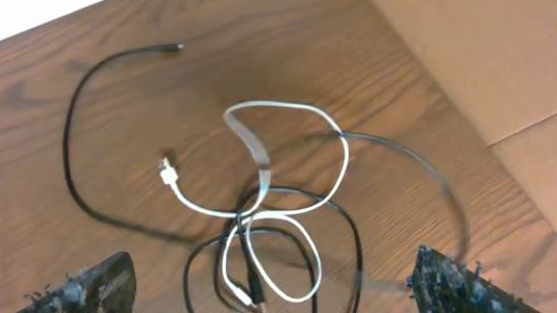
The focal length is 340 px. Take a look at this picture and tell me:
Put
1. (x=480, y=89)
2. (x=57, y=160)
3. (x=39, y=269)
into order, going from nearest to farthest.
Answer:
(x=39, y=269) < (x=57, y=160) < (x=480, y=89)

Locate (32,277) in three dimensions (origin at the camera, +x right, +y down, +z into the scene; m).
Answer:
(-0.244, 0.120, 0.321)

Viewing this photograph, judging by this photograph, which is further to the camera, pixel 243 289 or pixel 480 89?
pixel 480 89

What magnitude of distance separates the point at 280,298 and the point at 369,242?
0.11 m

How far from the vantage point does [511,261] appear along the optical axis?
383 millimetres

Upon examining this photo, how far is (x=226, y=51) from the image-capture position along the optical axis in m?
0.43

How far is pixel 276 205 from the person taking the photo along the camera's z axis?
373 mm

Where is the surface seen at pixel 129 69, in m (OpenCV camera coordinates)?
(-0.181, -0.106, 0.406)

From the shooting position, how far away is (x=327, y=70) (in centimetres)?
43.8

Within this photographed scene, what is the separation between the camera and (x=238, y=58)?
1.406 feet

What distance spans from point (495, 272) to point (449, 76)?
0.24 meters

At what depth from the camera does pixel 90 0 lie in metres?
0.42

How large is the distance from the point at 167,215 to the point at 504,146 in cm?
40.3

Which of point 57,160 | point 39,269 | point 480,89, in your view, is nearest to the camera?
point 39,269

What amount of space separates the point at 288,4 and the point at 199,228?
31.9 cm

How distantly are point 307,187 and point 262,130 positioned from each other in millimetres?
85

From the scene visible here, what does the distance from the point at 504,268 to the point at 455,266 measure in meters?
0.38

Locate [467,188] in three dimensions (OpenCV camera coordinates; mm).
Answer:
(225, 39, 406)

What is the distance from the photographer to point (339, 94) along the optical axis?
0.43m

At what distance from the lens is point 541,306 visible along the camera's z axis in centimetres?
37.1

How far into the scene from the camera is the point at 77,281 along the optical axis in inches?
2.99

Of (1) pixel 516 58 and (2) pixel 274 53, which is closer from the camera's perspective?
(1) pixel 516 58

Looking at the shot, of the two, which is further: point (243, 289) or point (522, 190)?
point (522, 190)
